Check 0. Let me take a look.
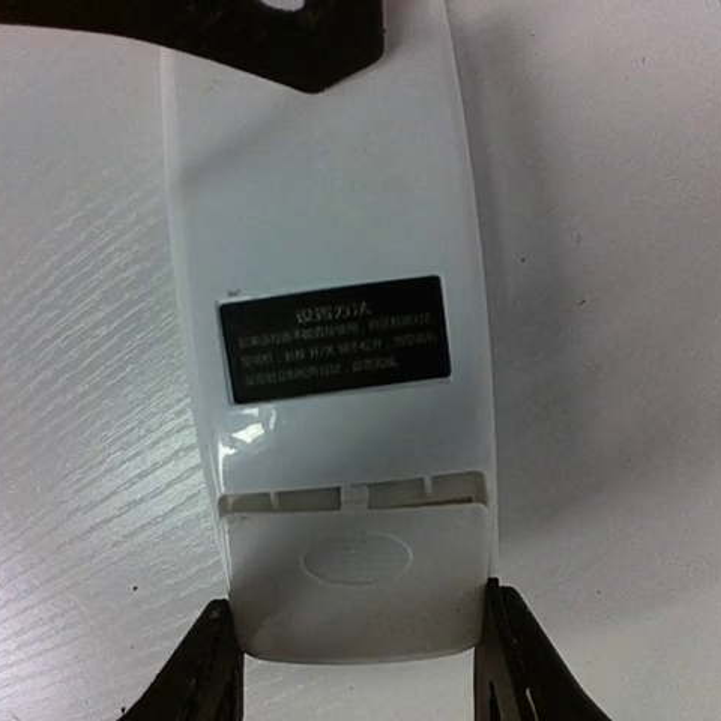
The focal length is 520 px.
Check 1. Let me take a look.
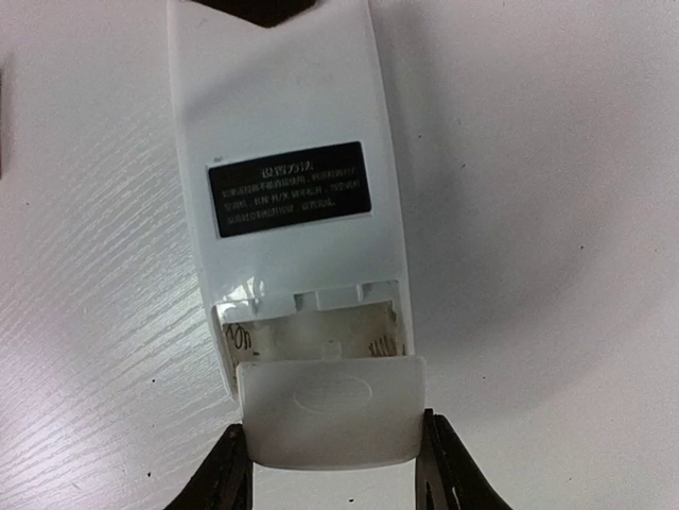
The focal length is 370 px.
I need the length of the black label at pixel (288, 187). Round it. approx. 0.04 m
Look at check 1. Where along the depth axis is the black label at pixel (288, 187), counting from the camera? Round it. approx. 0.08 m
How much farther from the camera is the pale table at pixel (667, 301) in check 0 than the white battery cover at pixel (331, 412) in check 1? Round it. 0.02 m
